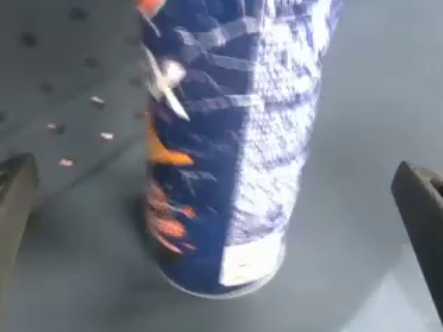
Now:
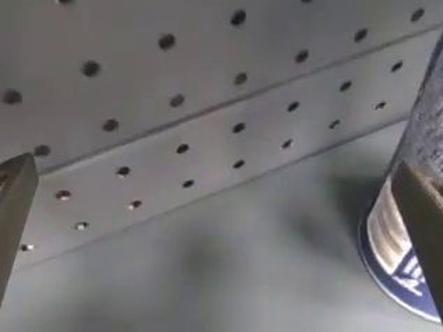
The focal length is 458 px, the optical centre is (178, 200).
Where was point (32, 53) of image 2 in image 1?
out of view
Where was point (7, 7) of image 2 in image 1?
out of view
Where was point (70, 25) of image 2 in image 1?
out of view
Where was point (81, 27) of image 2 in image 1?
out of view
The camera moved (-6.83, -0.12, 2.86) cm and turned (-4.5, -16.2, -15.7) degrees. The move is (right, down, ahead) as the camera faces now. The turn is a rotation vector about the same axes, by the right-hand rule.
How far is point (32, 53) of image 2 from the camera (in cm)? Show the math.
Same point in image 1: out of view, so can't triangulate
Estimated depth: about 12.4 cm
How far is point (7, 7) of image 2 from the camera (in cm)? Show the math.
Same point in image 1: out of view, so can't triangulate
Estimated depth: about 11.2 cm
